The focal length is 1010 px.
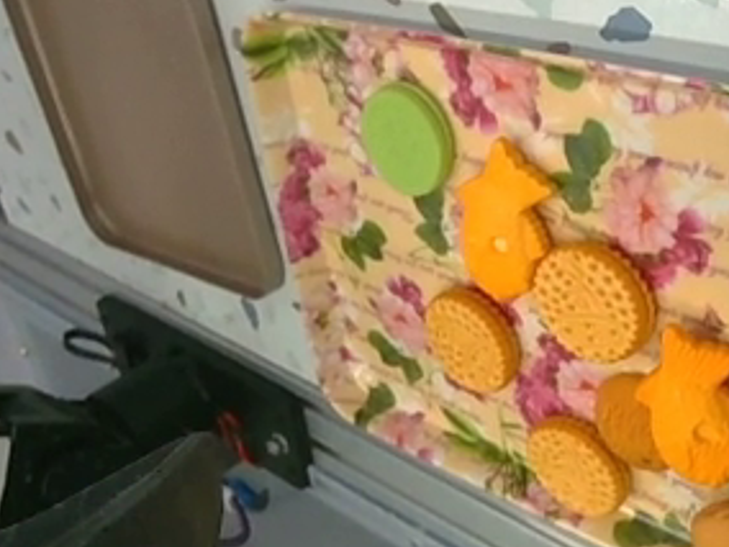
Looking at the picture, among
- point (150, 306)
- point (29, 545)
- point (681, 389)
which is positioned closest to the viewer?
point (29, 545)

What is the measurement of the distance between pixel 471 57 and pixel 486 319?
0.344 feet

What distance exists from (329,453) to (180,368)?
112mm

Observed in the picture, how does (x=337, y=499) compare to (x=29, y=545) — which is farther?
(x=337, y=499)

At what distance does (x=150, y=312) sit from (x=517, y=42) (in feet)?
1.29

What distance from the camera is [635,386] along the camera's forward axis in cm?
36.7

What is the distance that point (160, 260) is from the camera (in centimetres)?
61.8

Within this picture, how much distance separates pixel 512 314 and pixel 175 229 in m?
0.25

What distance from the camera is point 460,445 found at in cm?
48.1

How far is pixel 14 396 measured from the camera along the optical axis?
58.6 centimetres

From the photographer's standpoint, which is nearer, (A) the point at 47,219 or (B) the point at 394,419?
(B) the point at 394,419

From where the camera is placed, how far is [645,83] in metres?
0.31

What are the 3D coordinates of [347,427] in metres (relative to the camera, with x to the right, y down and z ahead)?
(-0.008, 0.086, 0.562)

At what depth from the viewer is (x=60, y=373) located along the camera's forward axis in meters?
0.86

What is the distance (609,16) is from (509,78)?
0.05 meters

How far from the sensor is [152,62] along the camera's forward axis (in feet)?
1.74

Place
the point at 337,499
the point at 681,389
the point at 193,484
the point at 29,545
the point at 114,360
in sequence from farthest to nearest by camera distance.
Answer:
1. the point at 114,360
2. the point at 337,499
3. the point at 681,389
4. the point at 193,484
5. the point at 29,545

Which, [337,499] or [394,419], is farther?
[337,499]

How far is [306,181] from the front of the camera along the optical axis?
18.72 inches

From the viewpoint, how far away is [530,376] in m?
0.42

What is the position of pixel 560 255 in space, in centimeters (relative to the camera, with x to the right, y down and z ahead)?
(7.1, -0.6, 35.8)

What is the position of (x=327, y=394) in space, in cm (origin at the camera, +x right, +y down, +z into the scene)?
(-1.8, 6.3, 52.7)
